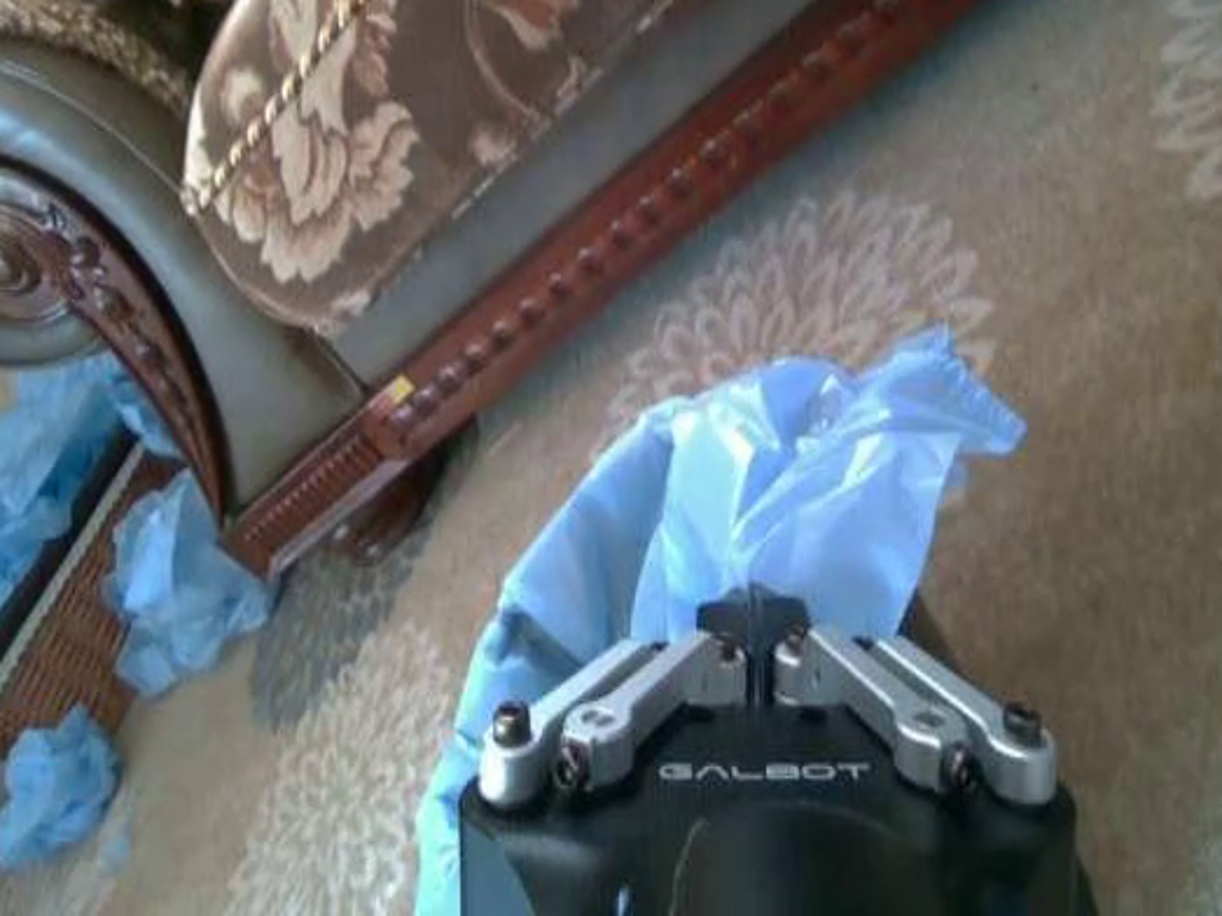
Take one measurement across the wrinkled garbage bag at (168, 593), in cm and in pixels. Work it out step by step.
True size ≈ 25.1 cm
Edges: (121, 524), (214, 661)
Size in pixels = sqrt((214 - 121)^2 + (661 - 524)^2) = 166 px
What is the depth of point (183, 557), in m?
1.027
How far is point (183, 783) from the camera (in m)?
1.009
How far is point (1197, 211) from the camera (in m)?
0.570
